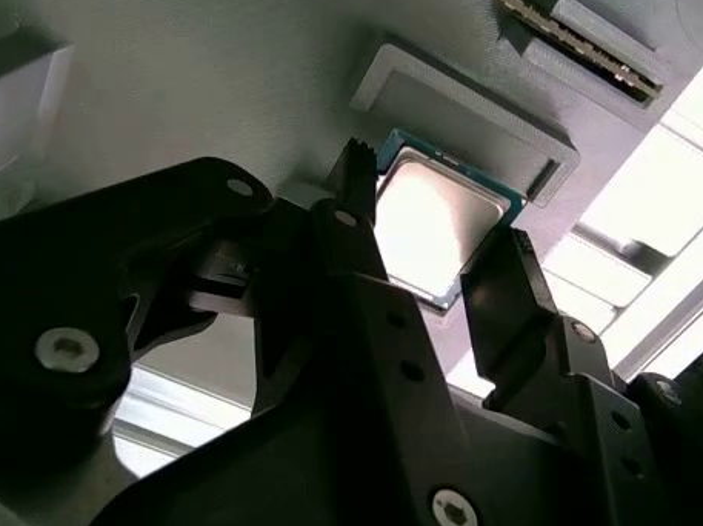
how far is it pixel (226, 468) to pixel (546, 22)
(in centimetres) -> 10.6 centimetres
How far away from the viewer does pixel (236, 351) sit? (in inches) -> 8.2 inches
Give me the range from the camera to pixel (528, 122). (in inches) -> 5.9 inches
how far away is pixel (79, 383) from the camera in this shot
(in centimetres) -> 6.7 centimetres
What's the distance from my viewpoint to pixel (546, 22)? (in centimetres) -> 12.2 centimetres
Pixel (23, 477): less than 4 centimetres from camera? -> No
